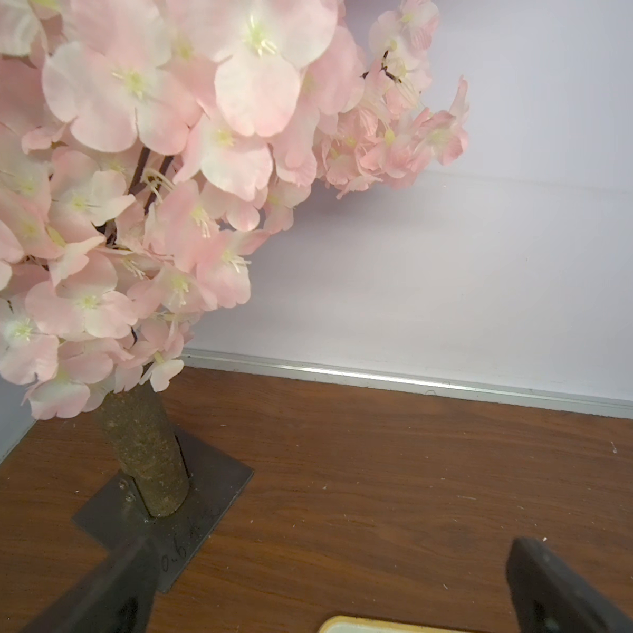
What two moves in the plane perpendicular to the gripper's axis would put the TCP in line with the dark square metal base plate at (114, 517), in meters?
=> left 0.230 m, down 0.247 m
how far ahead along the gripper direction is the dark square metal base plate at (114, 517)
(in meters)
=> 0.194 m
